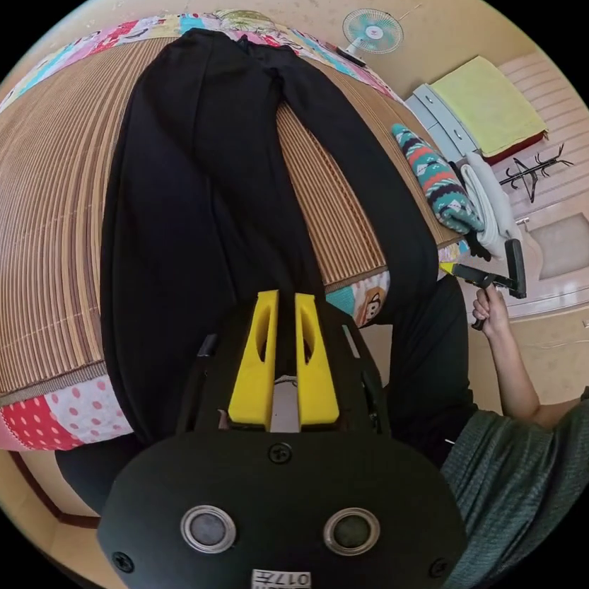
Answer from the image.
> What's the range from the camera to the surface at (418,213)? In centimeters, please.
36.2 cm from the camera.
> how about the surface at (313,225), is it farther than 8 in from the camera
Yes.
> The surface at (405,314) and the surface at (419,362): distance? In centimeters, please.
It's about 13.8 cm.
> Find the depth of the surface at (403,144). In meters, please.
It's 0.503 m away.
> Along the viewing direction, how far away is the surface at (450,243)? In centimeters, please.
Around 51.9 cm.
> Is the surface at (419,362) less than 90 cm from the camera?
Yes.
